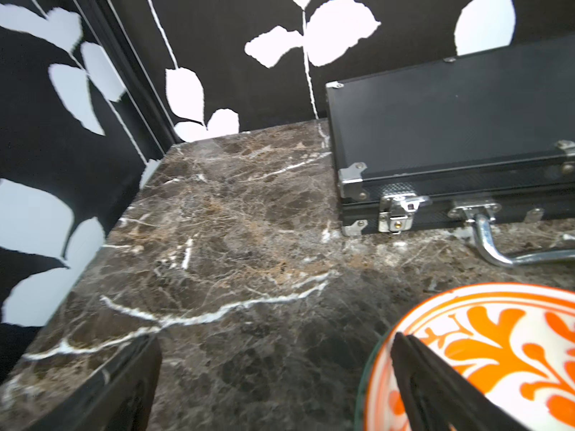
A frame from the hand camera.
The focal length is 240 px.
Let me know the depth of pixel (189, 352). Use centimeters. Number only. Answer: 18.6
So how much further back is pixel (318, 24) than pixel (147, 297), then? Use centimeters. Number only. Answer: 12.7
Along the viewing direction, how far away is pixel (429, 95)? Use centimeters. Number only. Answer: 25.0
